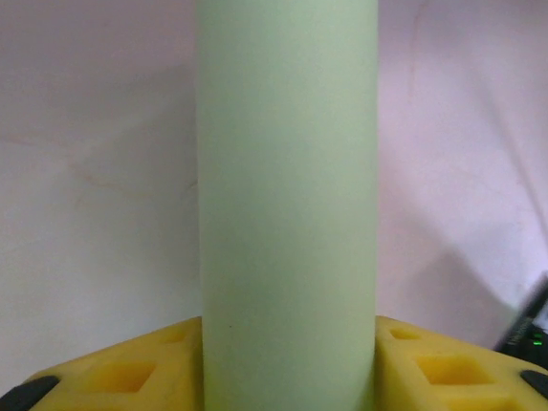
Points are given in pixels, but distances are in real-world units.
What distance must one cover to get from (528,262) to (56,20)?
40.4 centimetres

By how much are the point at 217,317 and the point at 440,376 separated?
0.044 meters

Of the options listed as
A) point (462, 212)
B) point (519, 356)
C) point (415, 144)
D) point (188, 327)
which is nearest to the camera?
point (188, 327)

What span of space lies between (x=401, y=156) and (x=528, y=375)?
18.7cm

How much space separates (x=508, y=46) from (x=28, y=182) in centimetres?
37.4

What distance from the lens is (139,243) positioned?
14.4 centimetres

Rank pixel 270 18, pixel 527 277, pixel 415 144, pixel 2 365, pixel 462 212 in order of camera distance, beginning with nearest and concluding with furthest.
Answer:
pixel 270 18
pixel 2 365
pixel 415 144
pixel 462 212
pixel 527 277

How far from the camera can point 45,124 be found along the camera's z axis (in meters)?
0.125

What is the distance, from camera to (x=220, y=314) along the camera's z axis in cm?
6.4

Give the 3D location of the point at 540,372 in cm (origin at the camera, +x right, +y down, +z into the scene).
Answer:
(4.6, 2.9, 6.4)

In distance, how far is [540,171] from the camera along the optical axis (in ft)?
1.199

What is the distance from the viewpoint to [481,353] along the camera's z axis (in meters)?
0.070

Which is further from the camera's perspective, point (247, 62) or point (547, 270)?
point (547, 270)

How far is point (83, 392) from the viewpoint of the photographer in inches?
2.44

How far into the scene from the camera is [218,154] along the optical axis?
61mm

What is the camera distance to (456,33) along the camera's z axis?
272 mm

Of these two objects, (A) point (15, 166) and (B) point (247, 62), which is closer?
(B) point (247, 62)

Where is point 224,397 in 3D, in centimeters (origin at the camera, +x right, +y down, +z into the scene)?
(-0.9, 3.3, 6.5)

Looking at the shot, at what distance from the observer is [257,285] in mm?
60

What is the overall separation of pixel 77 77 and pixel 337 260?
11.7 centimetres

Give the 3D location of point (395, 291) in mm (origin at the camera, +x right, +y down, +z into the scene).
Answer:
(76, 53, 234)

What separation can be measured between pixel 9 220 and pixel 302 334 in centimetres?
10.8

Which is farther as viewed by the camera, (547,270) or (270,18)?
(547,270)
